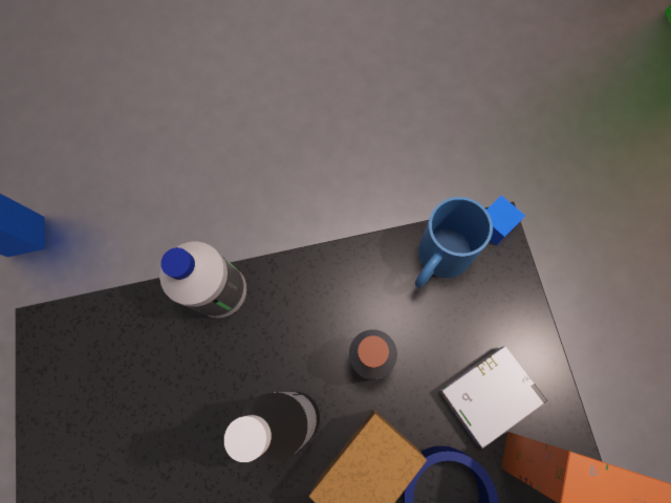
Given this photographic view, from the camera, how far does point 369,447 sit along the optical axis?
45.0 centimetres

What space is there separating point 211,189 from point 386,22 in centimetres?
89.7

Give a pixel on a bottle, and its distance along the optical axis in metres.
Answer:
[372, 354], 0.454 metres

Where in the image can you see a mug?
(454, 234)

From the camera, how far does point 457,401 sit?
51.6 cm

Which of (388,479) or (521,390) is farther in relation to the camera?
(521,390)

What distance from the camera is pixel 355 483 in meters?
0.442

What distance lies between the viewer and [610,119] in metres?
1.565

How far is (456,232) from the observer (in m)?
0.595

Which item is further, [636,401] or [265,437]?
[636,401]

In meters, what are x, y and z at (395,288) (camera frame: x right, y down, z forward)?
(0.075, 0.047, 0.584)

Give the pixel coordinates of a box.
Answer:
[493, 396]

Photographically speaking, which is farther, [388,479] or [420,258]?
[420,258]

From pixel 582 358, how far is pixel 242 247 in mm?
1087

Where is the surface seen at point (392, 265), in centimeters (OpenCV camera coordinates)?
(7.3, 1.8, 59.2)

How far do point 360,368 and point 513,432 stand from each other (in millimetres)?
203

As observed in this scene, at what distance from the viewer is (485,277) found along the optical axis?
1.904 feet

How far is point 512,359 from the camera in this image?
525mm

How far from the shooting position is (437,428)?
535mm

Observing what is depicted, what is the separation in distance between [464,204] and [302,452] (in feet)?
1.105
